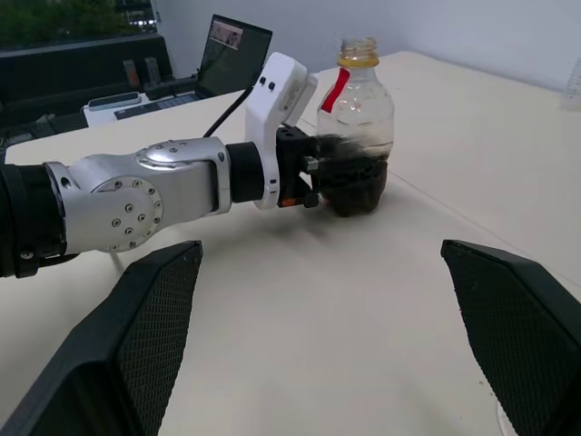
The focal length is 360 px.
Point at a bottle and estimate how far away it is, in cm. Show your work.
Pixel: (356, 113)
Edges: (352, 215), (358, 40)
Apparent size = √((358 - 352)² + (215 - 40)²) = 175 px
Real size ≈ 15.5 cm
Depth = focal length × real size / apparent size = 360 × 15.5 / 175 = 31.9 cm
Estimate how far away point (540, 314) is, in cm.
6.4
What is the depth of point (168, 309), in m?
0.077
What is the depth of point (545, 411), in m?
0.063
